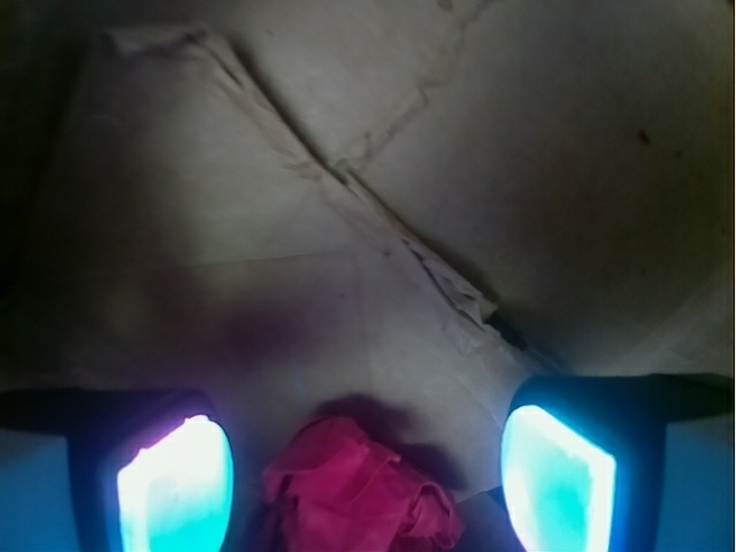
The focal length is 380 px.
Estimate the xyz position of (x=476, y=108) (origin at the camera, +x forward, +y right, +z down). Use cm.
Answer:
(8.5, 2.9, -4.0)

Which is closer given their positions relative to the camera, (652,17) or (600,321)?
(652,17)

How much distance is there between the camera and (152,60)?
0.085 meters

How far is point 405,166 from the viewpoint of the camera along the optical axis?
3.59 inches

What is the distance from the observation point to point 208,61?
8.5cm

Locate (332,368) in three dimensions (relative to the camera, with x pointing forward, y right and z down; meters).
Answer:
(0.108, -0.005, 0.025)

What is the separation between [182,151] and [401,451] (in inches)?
3.98

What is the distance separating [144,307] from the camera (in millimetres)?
109

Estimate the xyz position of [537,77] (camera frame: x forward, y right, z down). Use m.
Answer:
(0.081, 0.042, -0.046)

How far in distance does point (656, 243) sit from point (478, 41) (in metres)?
0.066

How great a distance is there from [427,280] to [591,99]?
56 mm

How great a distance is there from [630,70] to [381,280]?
2.97 inches

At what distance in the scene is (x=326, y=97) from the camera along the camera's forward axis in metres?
0.087

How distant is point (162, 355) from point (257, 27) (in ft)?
0.301

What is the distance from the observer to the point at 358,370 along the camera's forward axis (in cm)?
10.7

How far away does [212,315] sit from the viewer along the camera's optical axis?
0.107 m

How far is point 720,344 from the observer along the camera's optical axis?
96 mm

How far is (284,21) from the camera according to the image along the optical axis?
8.2 cm

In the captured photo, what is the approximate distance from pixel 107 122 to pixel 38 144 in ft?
0.076
